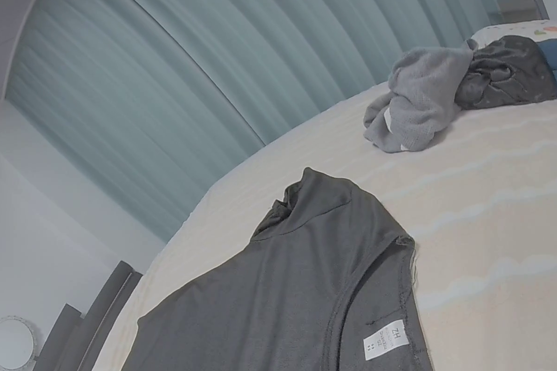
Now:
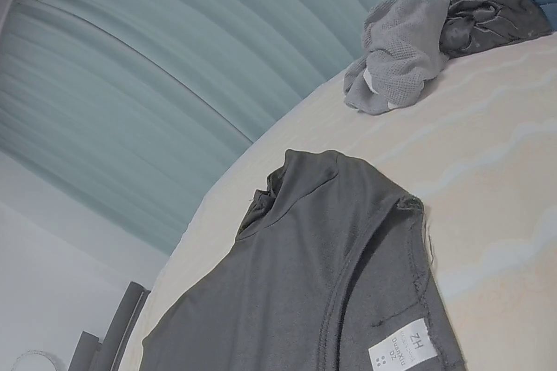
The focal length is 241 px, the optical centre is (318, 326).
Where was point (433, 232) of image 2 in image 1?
[418, 264]
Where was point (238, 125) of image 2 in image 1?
[252, 123]
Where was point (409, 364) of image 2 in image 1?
[389, 348]
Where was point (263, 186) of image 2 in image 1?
[281, 197]
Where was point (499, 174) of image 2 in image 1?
[473, 227]
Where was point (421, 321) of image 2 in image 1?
[401, 321]
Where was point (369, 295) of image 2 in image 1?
[367, 302]
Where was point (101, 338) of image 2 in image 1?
[83, 313]
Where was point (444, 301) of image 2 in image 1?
[419, 312]
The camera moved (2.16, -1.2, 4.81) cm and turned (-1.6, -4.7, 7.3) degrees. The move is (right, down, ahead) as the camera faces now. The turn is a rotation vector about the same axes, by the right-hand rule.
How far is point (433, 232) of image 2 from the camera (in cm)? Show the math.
Match in image 1: (418, 264)
Lens distortion: too large to triangulate
Depth ≈ 12.3 cm
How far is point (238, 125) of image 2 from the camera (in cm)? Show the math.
Match in image 1: (252, 123)
Lens distortion: too large to triangulate
Depth ≈ 118.8 cm
